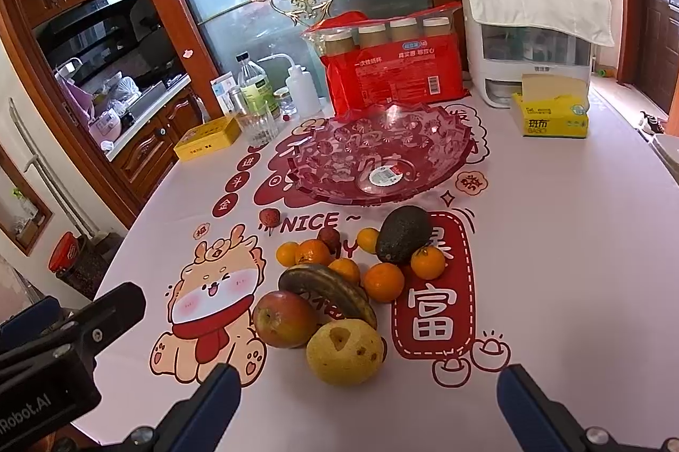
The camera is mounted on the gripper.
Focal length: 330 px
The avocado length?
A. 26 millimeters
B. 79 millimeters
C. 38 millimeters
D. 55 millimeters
B
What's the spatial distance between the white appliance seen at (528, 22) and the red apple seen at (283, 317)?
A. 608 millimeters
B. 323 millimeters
A
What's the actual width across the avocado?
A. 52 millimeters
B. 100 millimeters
A
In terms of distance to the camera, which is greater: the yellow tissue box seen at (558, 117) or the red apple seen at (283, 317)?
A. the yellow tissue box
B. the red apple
A
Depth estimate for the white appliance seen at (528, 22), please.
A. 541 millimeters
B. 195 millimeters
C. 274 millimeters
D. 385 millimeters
D
